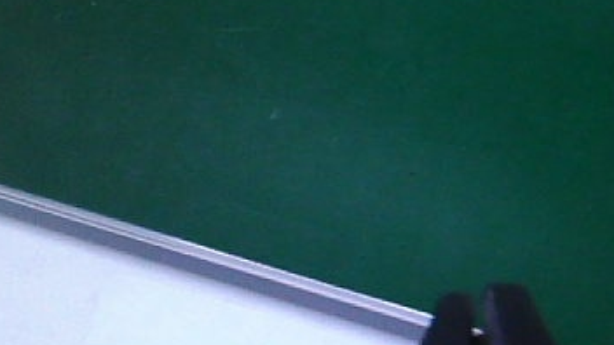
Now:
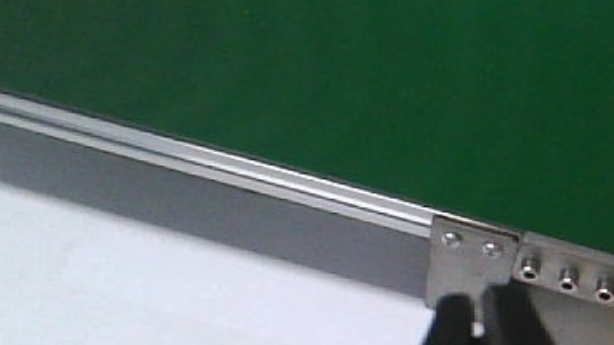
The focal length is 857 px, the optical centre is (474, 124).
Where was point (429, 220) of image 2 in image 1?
hidden
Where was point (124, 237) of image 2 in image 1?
[152, 287]
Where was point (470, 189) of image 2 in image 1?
hidden
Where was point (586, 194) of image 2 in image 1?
out of view
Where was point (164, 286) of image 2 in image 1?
out of view
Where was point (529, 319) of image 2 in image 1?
on the gripper
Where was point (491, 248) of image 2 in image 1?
out of view
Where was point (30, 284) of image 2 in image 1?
out of view
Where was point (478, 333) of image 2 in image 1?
on the gripper
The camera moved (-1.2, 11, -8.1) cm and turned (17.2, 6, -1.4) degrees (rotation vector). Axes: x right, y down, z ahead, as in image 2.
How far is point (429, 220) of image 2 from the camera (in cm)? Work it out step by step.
In image 1: hidden, so can't triangulate
Estimated depth ~ 32.3 cm
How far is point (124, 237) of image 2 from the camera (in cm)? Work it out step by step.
In image 1: (152, 287)
Lens distortion: small
Without the rotation = (152, 287) rotated by (-17.2, -6, 1.4) degrees = (-8, 585)
Shift in y = 585 - 237 = 348 px
Pixels from centre = 585 - 124 = 461 px
Depth = (focal length * move down - pixels from centre * move ahead) / shift = (857 * 11 - 461 * (-8.1)) / 348 = (9427 - (-3734.1)) / 348 = 13161.1 / 348 = 37.8 cm
